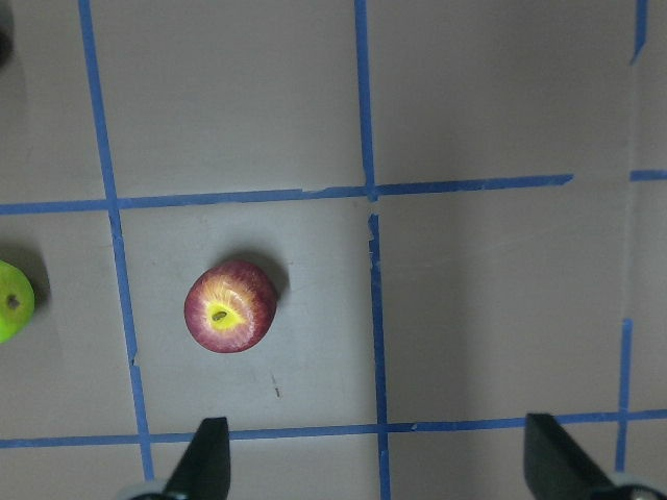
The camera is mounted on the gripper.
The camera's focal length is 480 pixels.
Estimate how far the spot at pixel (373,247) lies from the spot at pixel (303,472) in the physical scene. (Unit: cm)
24.8
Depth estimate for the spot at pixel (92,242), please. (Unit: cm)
44.5
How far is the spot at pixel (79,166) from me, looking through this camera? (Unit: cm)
43.1
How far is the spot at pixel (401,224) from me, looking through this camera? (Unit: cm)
44.0
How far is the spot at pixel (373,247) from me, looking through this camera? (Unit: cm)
44.4
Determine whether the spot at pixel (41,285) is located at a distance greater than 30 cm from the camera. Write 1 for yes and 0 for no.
1
